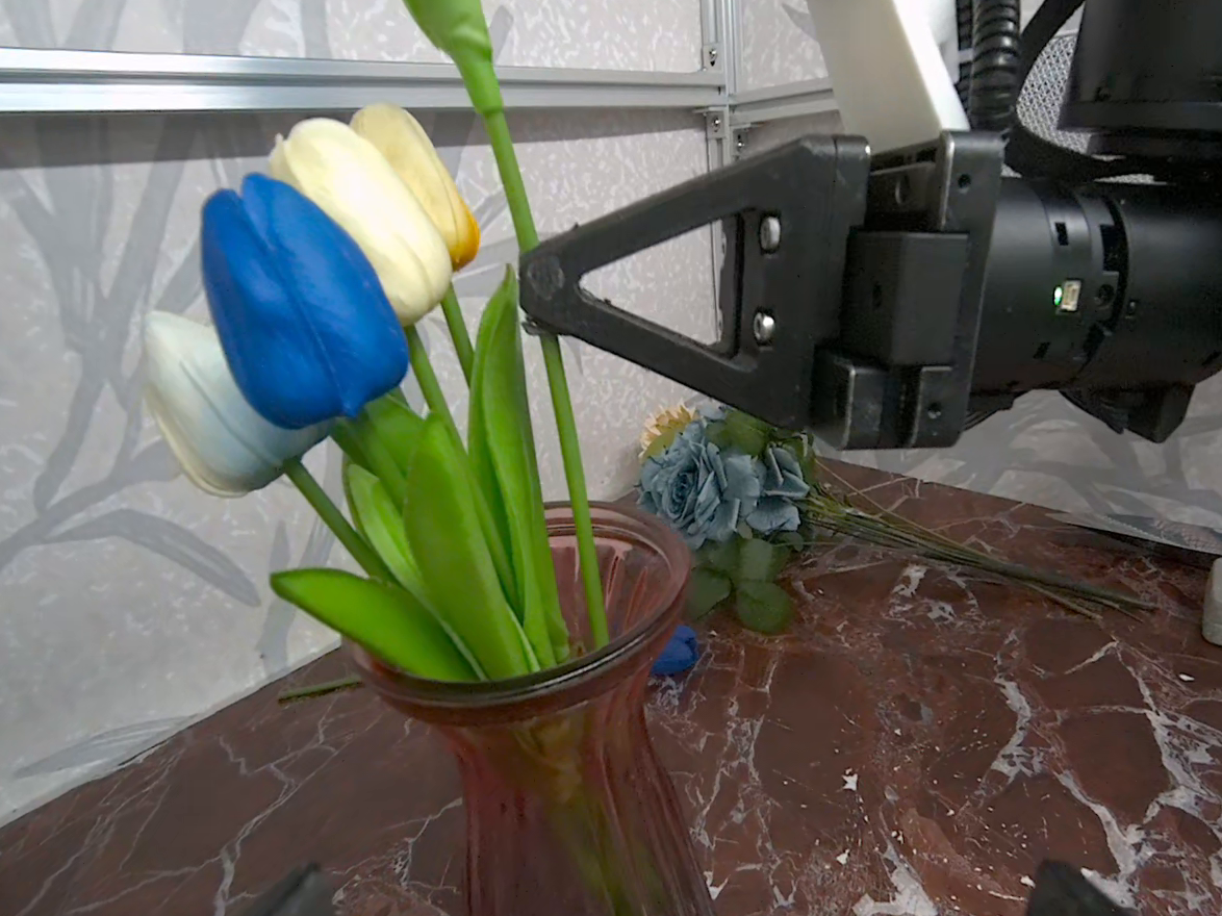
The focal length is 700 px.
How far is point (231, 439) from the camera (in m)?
0.17
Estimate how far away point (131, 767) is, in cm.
46.9
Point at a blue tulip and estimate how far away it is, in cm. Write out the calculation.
Location: (311, 333)
Endpoints: (219, 334), (368, 263)
Size in pixels = √((368 - 219)² + (334 - 263)²) = 165 px
Physical size ≈ 2.8 cm
Depth = focal length · physical size / size in pixels = 700 · 2.8 / 165 = 11.9 cm
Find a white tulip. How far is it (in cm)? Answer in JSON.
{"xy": [228, 446], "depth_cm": 16.8}
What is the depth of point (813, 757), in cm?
42.9
